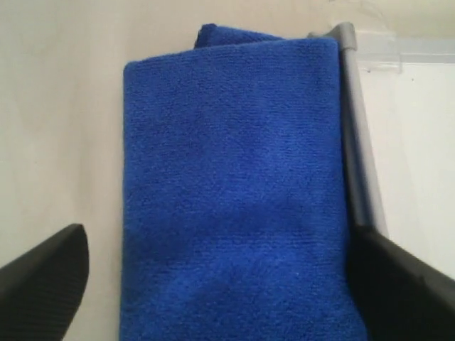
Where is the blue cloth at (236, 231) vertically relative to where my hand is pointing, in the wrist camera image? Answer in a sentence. The up/down offset of the blue cloth at (236, 231) from the tool axis, in the end effector's frame, is 1.1 centimeters up.
